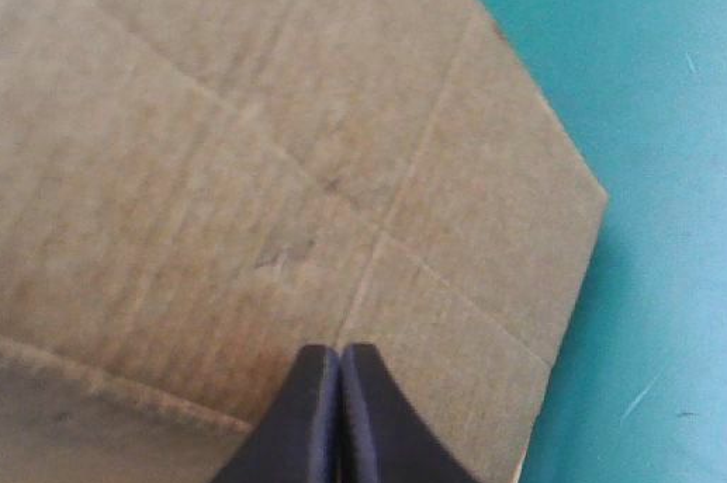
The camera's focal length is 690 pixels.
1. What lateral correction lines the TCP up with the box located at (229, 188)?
1.7 cm left
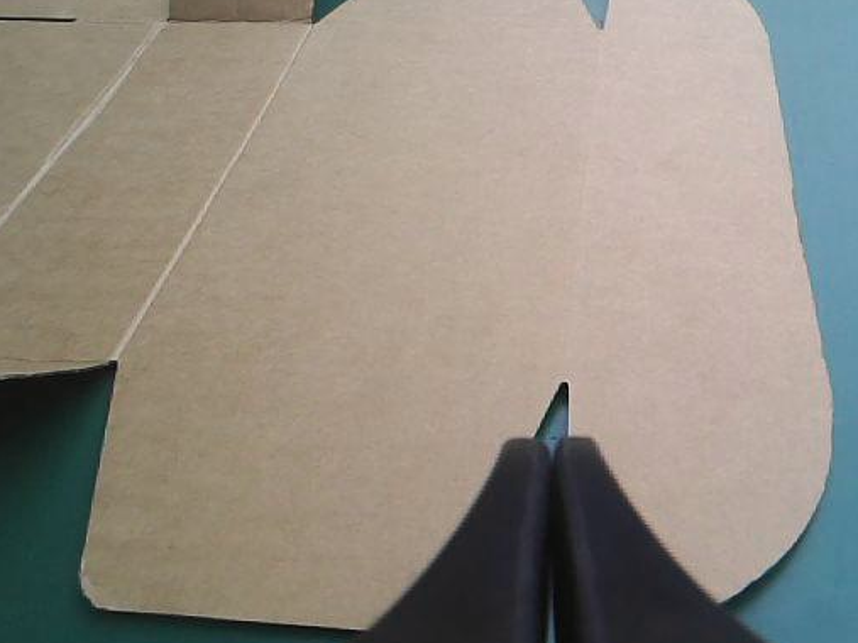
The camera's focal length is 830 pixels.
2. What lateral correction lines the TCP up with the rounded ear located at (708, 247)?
7.1 cm right
